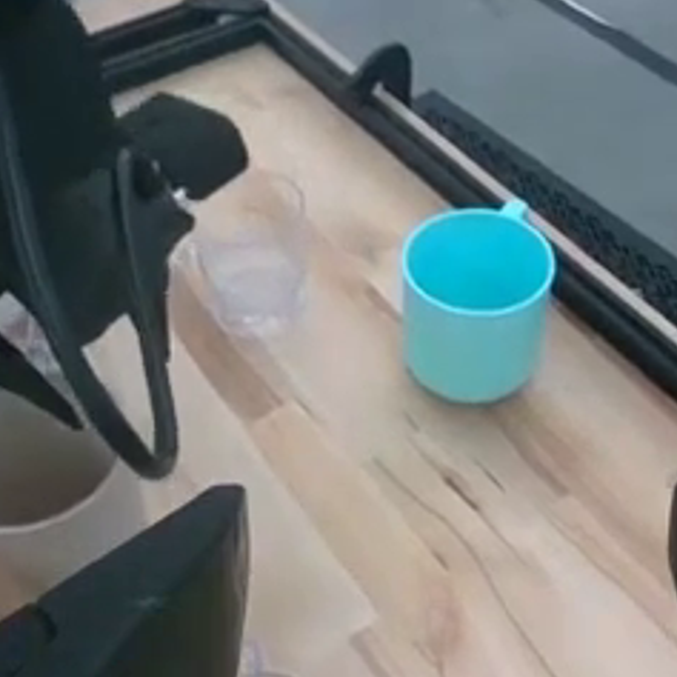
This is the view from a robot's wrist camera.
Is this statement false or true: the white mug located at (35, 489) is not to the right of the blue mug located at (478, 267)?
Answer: true
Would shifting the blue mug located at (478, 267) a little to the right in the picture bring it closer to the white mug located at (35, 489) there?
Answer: no
